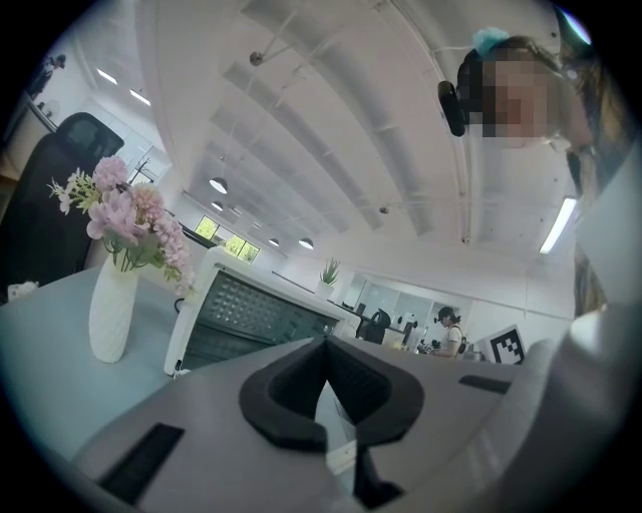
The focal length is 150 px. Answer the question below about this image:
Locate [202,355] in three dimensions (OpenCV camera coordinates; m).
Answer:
(-0.260, 0.204, 0.246)

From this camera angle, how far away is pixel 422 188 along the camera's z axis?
250.5 cm

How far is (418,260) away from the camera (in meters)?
3.432

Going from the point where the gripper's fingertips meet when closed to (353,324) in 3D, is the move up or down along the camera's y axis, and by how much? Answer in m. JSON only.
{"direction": "down", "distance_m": 0.123}

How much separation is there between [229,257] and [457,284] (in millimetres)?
3873

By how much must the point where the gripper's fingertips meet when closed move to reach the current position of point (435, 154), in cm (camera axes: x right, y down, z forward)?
(178.7, -174.7, 167.3)

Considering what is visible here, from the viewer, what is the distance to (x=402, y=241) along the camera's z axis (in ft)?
12.830

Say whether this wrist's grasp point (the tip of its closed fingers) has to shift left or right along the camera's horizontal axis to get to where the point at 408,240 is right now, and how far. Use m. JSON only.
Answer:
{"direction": "right", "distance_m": 2.337}

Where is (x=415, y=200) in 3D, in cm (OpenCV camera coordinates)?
(197.2, -128.2, 280.2)

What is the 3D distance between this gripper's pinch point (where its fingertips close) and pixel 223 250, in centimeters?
20.3

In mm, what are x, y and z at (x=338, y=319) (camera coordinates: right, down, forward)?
(41, 151, 379)

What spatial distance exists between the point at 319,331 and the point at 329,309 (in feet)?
0.389

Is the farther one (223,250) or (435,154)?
(435,154)

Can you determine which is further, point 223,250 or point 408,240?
point 408,240

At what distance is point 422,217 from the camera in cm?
315.5

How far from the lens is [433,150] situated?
1748 mm

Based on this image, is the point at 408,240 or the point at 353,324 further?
the point at 408,240

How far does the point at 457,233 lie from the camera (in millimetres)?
2846

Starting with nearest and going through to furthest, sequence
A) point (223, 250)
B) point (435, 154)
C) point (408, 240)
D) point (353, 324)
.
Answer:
point (223, 250)
point (353, 324)
point (435, 154)
point (408, 240)

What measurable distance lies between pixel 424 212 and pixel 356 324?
11.903 feet

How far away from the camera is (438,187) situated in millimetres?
2262

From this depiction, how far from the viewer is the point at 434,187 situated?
2317mm

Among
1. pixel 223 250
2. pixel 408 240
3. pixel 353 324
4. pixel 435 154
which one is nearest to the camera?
pixel 223 250

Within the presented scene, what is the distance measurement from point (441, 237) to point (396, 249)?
4.007 ft

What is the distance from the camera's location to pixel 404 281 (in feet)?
11.401

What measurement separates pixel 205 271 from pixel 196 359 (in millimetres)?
213

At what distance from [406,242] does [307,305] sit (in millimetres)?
4245
